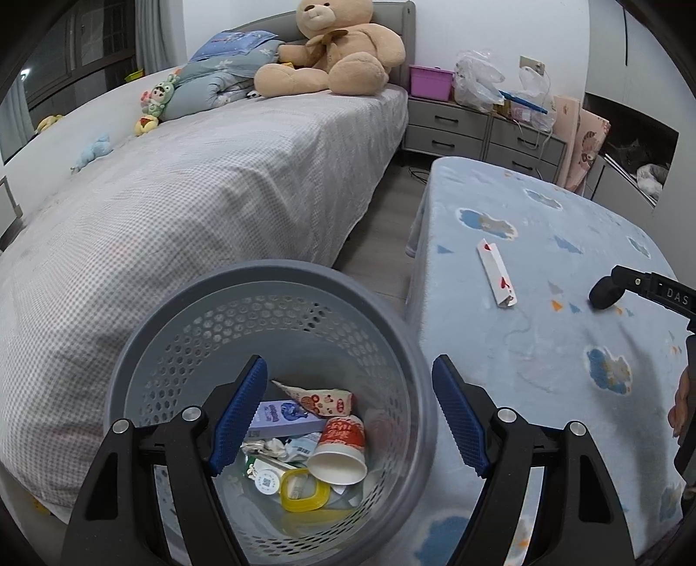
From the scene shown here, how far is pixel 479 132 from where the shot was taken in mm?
1120

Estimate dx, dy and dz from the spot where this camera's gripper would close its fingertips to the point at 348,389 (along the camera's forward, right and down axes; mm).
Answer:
(202, -2, 83)

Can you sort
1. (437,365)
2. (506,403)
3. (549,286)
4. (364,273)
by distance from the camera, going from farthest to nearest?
(364,273) > (549,286) > (506,403) > (437,365)

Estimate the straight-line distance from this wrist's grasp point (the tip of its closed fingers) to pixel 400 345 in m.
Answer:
0.06

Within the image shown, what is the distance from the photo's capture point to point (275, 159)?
15.19 inches

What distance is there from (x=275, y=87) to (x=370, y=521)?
4.176ft

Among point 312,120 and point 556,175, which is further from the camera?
point 556,175

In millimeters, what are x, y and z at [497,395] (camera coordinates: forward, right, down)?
(171, 112, 74)

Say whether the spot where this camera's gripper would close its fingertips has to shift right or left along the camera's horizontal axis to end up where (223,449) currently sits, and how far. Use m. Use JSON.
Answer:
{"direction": "left", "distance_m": 0.038}

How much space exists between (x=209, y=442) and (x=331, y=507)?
1.120 ft

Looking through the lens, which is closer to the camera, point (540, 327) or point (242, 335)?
point (540, 327)

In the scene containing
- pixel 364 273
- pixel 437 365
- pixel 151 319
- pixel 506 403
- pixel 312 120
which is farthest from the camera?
pixel 364 273

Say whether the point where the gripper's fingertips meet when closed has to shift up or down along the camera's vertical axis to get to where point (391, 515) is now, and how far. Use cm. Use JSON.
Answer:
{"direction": "down", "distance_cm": 8.3}

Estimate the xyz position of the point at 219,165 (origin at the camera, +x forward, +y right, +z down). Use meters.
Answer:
(0.316, -0.186, -0.189)

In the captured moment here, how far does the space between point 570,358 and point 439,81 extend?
1446 mm

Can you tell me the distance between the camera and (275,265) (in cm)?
23.7

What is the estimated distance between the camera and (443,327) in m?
0.21

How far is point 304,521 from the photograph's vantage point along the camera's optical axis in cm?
26.1

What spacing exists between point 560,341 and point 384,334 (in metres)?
0.18

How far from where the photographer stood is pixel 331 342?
0.925 feet

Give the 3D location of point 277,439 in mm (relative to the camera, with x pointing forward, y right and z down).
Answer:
(328, -101, 199)

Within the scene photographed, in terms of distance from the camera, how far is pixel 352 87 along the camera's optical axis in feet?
2.47

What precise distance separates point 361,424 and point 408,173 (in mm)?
1398

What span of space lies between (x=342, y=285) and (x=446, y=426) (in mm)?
134

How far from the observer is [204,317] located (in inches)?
9.73

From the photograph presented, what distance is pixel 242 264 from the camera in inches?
9.49

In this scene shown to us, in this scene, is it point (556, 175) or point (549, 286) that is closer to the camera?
point (549, 286)
